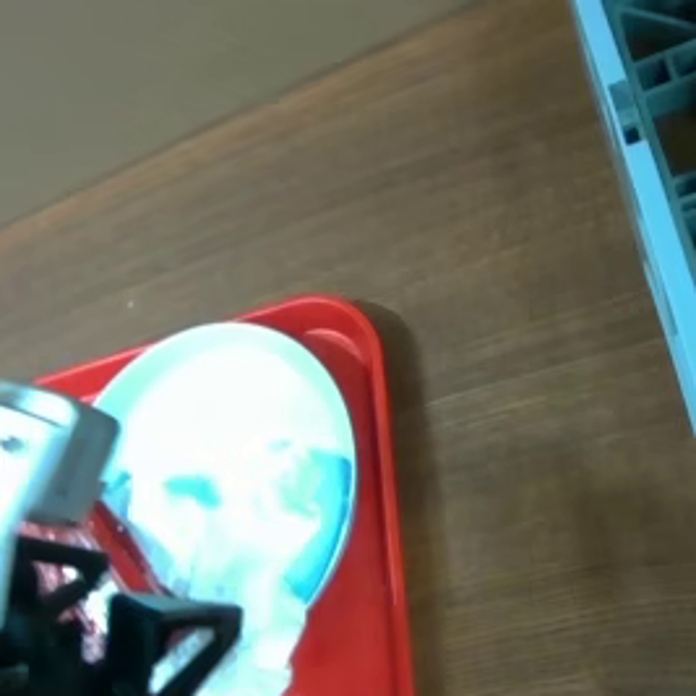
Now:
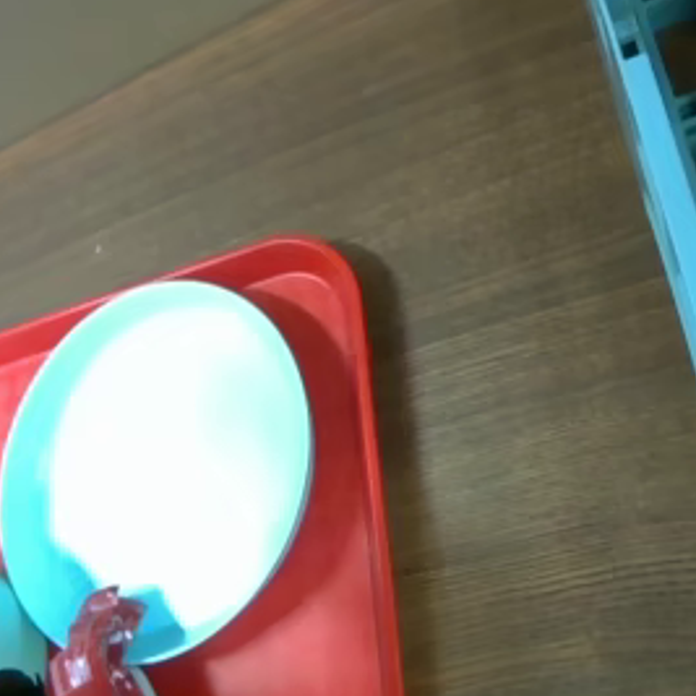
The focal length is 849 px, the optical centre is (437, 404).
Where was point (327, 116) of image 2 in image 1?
[350, 186]
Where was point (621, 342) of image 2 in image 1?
[623, 398]
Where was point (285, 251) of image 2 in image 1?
[311, 308]
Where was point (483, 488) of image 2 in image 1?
[493, 532]
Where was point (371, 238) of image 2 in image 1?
[390, 298]
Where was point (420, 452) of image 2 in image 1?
[435, 497]
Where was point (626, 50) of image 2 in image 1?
[629, 137]
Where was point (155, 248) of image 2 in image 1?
[185, 304]
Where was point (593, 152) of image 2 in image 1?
[597, 224]
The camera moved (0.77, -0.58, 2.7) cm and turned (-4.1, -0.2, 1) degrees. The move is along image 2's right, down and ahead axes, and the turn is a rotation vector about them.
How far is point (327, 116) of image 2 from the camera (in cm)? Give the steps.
In image 1: (350, 186)
Lens distortion: small
With the camera's turn undone = (350, 186) rotated by (4.1, 0.2, -1) degrees = (347, 122)
Disparity in x = 347 − 327 = 20 px
Pixels from centre = 347 − 437 = -90 px
Depth = (focal length × move right − pixels from centre × move ahead) / disparity = (849 × 0.77 − (-90) × 2.7) / 20 = (653.73 − (-243)) / 20 = 896.73 / 20 = 44.8 cm
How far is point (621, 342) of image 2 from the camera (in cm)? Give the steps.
In image 1: (623, 398)
Lens distortion: small
With the camera's turn undone = (623, 398) rotated by (4.1, 0.2, -1) degrees = (626, 334)
Disparity in y = 334 − 342 = -8 px, too small to triangulate
Depth by eye ≈ 34.9 cm
